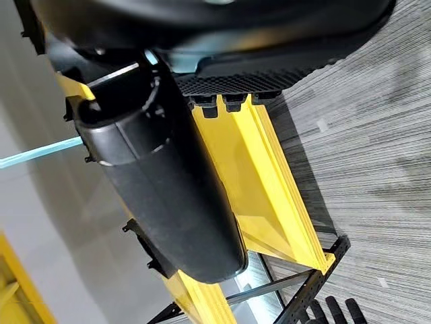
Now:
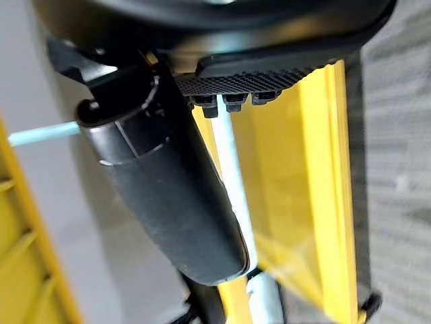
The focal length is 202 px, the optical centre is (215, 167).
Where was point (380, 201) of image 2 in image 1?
[314, 146]
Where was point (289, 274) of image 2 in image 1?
[262, 243]
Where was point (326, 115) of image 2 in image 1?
hidden
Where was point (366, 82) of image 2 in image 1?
hidden
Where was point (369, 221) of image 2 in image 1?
[313, 168]
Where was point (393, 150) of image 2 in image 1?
[307, 97]
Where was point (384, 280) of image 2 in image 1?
[343, 220]
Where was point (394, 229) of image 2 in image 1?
[332, 167]
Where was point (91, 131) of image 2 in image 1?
on the gripper
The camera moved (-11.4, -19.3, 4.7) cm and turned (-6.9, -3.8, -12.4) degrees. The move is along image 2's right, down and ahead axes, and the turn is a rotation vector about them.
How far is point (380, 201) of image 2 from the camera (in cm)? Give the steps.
In image 1: (314, 146)
Lens distortion: small
With the camera's turn undone = (314, 146) rotated by (6.9, 3.8, 12.4) degrees = (338, 145)
Disparity in y = 145 − 201 = -56 px
Pixels from centre = 145 − 167 = -22 px
Depth = (focal length × move down − pixels from centre × move ahead) / disparity = (202 × (-19.3) − (-22) × 4.7) / (-56) = (-3898.6 − (-103.4)) / (-56) = -3795.2 / (-56) = 67.8 cm
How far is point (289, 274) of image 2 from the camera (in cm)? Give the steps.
In image 1: (262, 243)
Lens distortion: small
With the camera's turn undone = (262, 243) rotated by (6.9, 3.8, 12.4) degrees = (260, 227)
Disparity in y = 227 − 274 = -47 px
Pixels from centre = 227 − 167 = 60 px
Depth = (focal length × move down − pixels from centre × move ahead) / disparity = (202 × (-19.3) − 60 × 4.7) / (-47) = (-3898.6 − 282) / (-47) = -4180.6 / (-47) = 88.9 cm
